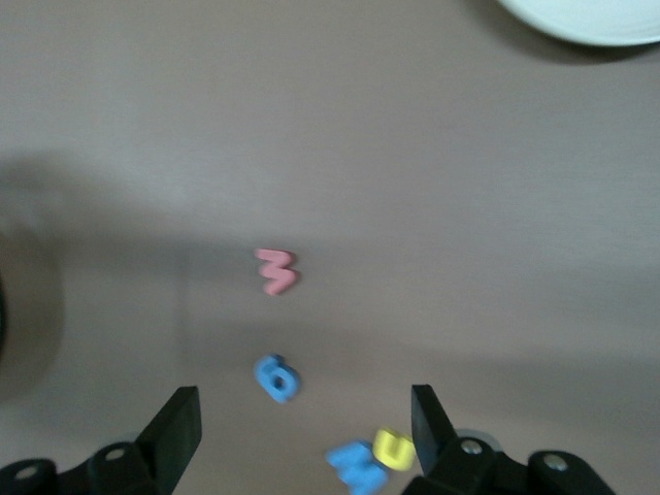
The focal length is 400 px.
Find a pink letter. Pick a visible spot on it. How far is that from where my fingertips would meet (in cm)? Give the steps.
Where the fingertips would meet: pixel (306, 394), depth ≈ 16.4 cm
Pink letter: pixel (275, 269), depth ≈ 30.7 cm
Ahead = object depth − fingertip depth = 30.7 − 16.4 = 14.3 cm
Right of the fingertips ≈ -3.3 cm
Down from the fingertips ≈ -4.4 cm
Total distance = √(ahead² + right² + down²) = √(14.3² + (-3.3)² + (-4.4)²) = 15.3 cm
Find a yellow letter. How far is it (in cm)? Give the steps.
Position in the image: (393, 449)
Edge pixels: (387, 466), (400, 434)
Span in the image = √((400 − 387)² + (466 − 434)²) = 35 px
Real span ≈ 2.4 cm
Depth = focal length × real span ÷ span in the image = 400 × 2.4 ÷ 35 = 27.4 cm
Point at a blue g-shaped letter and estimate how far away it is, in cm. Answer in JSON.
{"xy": [275, 377], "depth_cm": 30.6}
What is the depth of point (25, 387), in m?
0.365
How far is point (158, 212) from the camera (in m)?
0.329
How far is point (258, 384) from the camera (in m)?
0.316
